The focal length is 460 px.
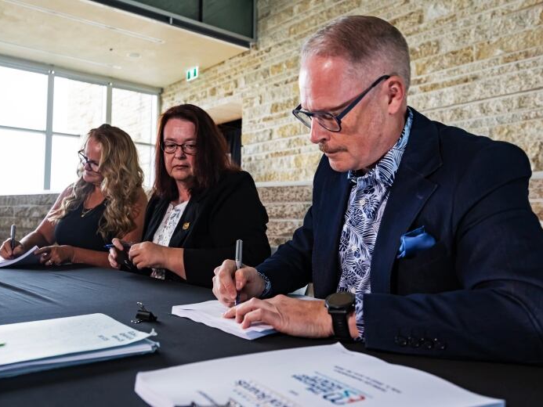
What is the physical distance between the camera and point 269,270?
1333mm

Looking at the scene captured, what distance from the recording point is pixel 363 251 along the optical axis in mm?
1249

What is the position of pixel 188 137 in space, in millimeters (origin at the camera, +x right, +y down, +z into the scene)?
(-362, -289, 2017)

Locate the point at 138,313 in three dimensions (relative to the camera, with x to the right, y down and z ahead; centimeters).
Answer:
(-28, 23, 98)

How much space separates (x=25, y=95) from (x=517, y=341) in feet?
29.4

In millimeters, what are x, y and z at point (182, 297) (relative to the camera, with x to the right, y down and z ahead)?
(-249, 261, 1290)

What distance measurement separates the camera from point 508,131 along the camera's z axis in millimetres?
4166

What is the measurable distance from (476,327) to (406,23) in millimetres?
4884

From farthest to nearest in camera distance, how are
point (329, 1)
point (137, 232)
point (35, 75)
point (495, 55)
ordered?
point (35, 75) > point (329, 1) > point (495, 55) > point (137, 232)

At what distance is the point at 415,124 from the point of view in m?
1.22

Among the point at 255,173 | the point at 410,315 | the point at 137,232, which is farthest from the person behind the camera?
the point at 255,173

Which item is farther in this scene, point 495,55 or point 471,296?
point 495,55

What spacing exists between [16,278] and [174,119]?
0.90 m

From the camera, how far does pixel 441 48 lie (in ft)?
15.5

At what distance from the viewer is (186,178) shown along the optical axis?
2015 millimetres

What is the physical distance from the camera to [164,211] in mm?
2166

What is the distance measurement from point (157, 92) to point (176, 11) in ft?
11.4

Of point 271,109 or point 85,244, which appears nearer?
point 85,244

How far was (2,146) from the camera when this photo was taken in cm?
786

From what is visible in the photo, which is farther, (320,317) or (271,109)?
(271,109)

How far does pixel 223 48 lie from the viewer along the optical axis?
723 cm

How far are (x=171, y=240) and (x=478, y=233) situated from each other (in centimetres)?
132

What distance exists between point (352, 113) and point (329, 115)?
0.18ft
